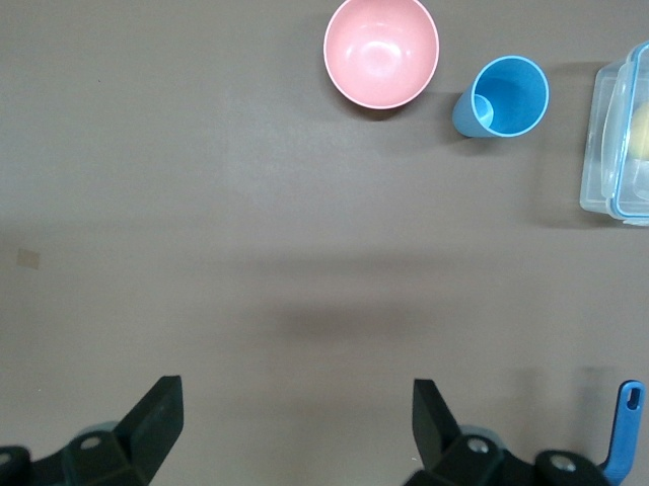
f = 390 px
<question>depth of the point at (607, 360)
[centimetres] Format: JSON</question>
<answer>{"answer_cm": 56.7}</answer>
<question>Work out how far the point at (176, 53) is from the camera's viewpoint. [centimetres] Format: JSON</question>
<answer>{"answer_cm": 50.6}</answer>
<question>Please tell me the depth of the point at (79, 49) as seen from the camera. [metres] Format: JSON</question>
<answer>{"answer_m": 0.504}</answer>
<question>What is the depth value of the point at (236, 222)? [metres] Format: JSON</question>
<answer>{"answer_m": 0.535}</answer>
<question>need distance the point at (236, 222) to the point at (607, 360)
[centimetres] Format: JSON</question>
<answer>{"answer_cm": 57.1}</answer>
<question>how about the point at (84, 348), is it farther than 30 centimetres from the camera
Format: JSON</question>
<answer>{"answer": true}</answer>
